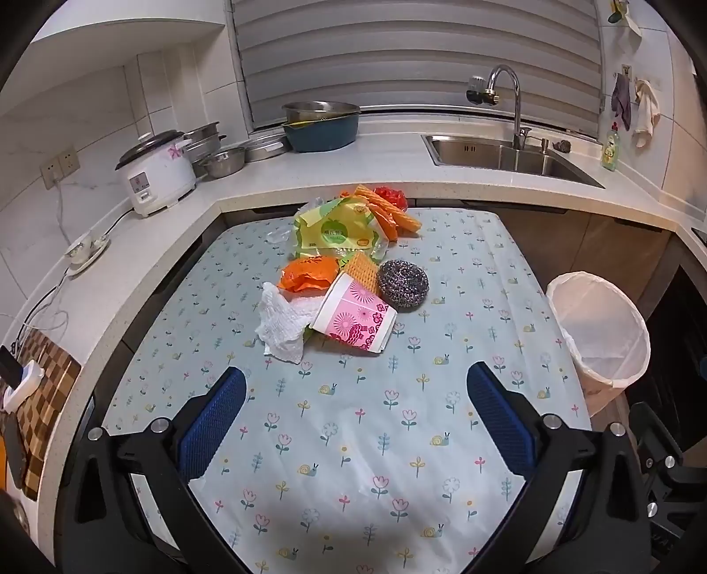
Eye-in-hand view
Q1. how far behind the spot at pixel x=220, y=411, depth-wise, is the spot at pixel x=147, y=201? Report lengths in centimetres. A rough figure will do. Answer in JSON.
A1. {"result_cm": 52}

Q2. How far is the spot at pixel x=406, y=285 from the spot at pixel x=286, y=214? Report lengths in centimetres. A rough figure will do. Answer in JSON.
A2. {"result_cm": 41}

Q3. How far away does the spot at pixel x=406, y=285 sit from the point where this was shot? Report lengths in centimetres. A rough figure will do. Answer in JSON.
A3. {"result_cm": 35}

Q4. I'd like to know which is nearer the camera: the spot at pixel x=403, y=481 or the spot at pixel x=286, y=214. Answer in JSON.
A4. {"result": "spot at pixel x=403, y=481"}

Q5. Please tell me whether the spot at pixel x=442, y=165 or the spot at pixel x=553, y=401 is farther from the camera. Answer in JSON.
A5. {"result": "spot at pixel x=442, y=165"}

